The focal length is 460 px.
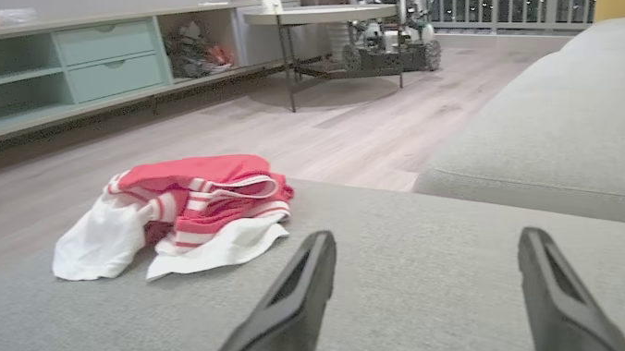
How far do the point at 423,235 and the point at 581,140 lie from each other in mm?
360

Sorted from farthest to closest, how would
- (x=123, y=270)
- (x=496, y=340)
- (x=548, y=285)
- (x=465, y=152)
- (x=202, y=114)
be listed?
1. (x=202, y=114)
2. (x=465, y=152)
3. (x=123, y=270)
4. (x=496, y=340)
5. (x=548, y=285)

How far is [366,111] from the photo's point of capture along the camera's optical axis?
2207 mm

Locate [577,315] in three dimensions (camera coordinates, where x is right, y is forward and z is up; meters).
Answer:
(0.046, 0.074, -0.025)

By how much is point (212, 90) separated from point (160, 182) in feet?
8.867

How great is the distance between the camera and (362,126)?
2.010m

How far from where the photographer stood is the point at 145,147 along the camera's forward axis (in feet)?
6.910

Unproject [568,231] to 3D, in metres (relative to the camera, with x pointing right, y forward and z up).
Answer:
(0.221, 0.370, -0.050)

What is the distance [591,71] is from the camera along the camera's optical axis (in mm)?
949

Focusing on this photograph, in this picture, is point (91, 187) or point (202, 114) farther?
point (202, 114)

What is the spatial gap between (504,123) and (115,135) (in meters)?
2.014

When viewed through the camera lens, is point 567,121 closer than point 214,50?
Yes

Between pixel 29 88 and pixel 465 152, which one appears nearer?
pixel 465 152

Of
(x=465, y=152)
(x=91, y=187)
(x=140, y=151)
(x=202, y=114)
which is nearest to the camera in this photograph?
(x=465, y=152)

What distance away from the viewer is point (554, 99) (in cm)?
78.8

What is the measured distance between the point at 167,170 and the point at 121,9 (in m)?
2.319

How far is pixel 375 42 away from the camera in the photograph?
3.019 m

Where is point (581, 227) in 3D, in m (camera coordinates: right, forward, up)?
(0.235, 0.372, -0.047)

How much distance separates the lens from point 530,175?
0.580 metres

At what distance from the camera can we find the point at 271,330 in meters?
0.084

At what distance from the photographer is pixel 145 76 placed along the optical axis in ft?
7.685

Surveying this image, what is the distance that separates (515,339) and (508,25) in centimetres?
373.1

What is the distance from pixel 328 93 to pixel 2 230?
157.6 centimetres
